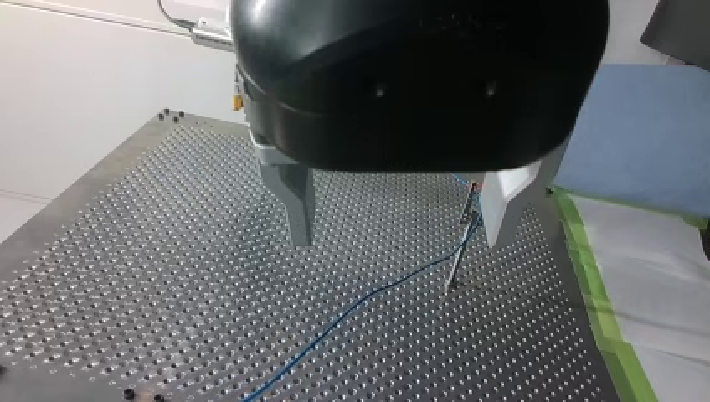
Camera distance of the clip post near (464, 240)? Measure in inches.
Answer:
Roughly 27.3 inches from the viewpoint.
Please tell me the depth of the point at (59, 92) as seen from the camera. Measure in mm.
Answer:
Around 1578 millimeters.
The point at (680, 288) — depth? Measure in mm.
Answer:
Depth: 848 millimeters.
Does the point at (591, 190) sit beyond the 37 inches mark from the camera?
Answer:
yes
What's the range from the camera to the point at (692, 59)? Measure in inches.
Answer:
It's roughly 53.7 inches from the lens.
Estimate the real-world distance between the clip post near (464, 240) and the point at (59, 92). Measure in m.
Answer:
The distance is about 1.452 meters.
